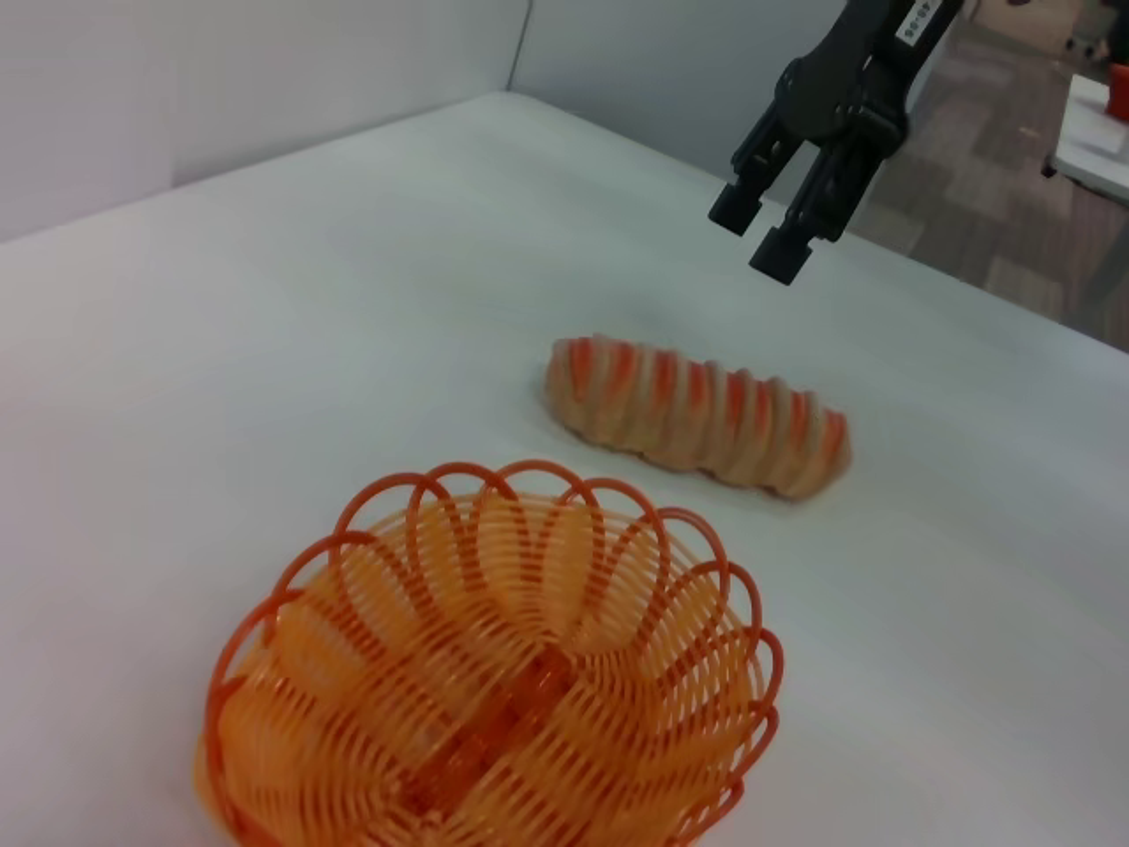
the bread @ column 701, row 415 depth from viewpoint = 45 cm
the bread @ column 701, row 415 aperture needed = 5 cm
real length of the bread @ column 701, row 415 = 14 cm
